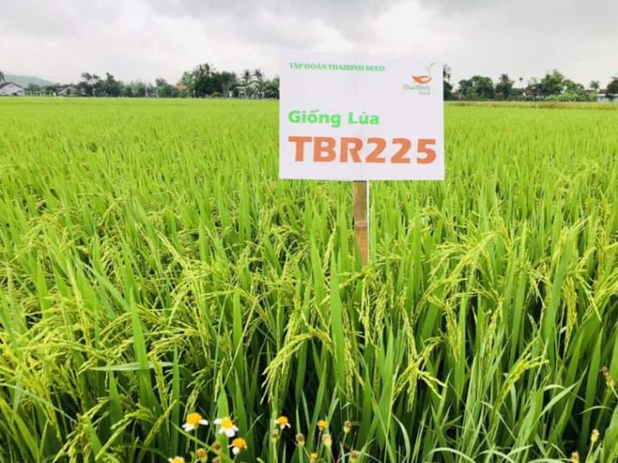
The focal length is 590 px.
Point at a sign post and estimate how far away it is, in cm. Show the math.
Position in the image: (361, 123)
Opposite edges: (279, 106), (443, 139)
Apparent span = sqrt((443 - 279)^2 + (139 - 106)^2) = 167 px
True span: about 61.2 cm
Distance from the camera = focal length * true span / apparent span = 590 * 61.2 / 167 = 216.2 cm
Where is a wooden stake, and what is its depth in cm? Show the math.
Position in the image: (362, 218)
Opposite edges: (361, 181), (363, 265)
Apparent span = sqrt((363 - 361)^2 + (265 - 181)^2) = 84 px
True span: about 29.9 cm
Distance from the camera = focal length * true span / apparent span = 590 * 29.9 / 84 = 210.0 cm
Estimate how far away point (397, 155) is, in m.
2.182
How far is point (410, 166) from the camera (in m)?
2.174
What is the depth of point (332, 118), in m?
2.152
